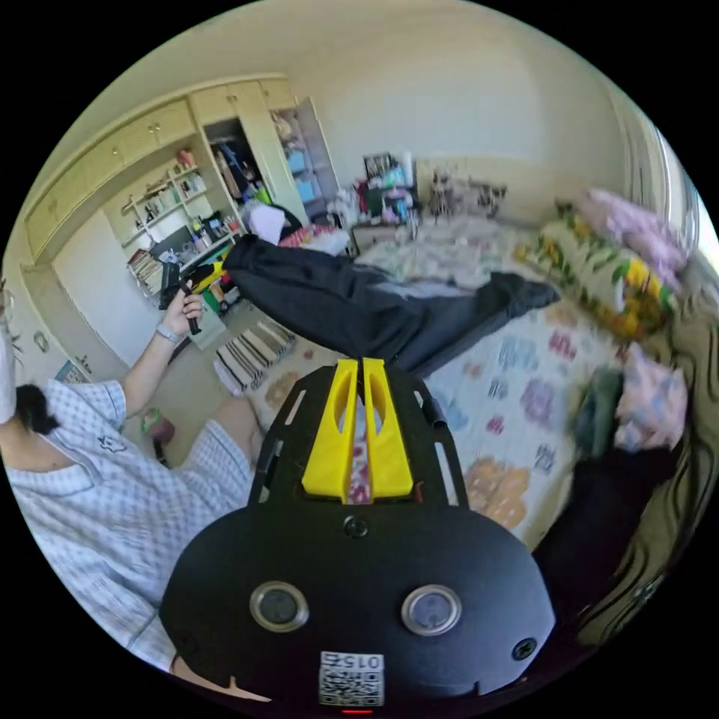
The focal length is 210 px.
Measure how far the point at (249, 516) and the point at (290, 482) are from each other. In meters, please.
0.018 meters
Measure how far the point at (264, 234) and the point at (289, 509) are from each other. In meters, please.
2.431 meters
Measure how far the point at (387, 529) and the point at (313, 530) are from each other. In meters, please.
0.019 meters
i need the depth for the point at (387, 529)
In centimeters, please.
4.3 centimeters
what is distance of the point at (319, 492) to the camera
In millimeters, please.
59 millimeters
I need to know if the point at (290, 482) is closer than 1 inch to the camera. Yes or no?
No
